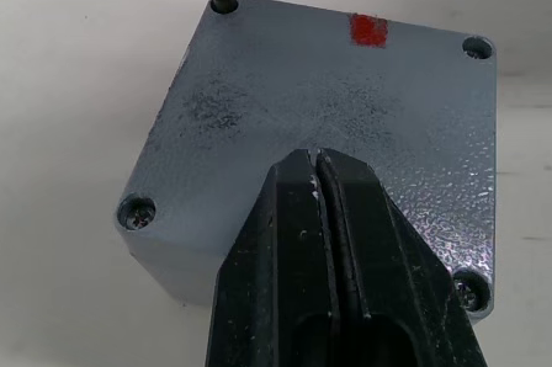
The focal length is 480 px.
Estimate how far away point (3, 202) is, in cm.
14.9
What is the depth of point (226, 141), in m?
0.10
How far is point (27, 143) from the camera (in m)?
0.16
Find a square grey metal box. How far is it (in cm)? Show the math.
Location: (276, 78)
Edges: (144, 148), (495, 152)
Apparent span = sqrt((495 - 144)^2 + (152 - 148)^2) = 351 px
Physical span ≈ 7.5 cm
Distance from the camera = focal length * physical span / apparent span = 480 * 7.5 / 351 = 10.3 cm
